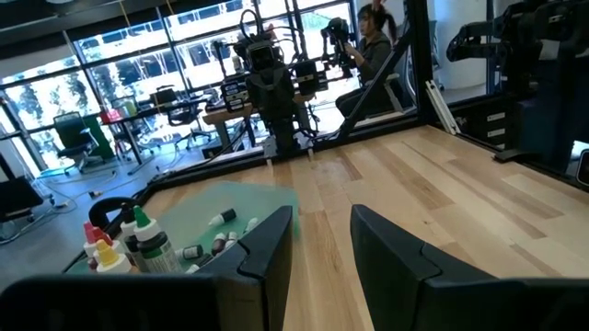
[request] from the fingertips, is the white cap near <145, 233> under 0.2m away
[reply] no
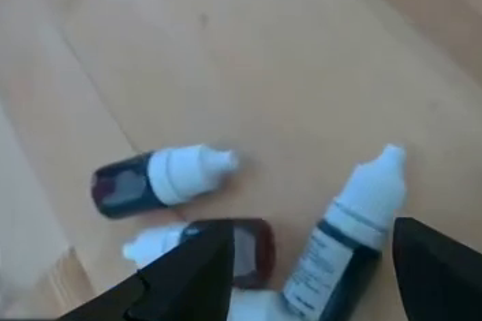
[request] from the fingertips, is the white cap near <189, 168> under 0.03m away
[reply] no
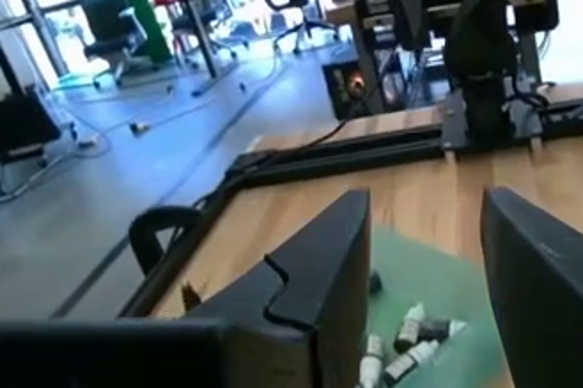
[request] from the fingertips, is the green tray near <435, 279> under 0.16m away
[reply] no
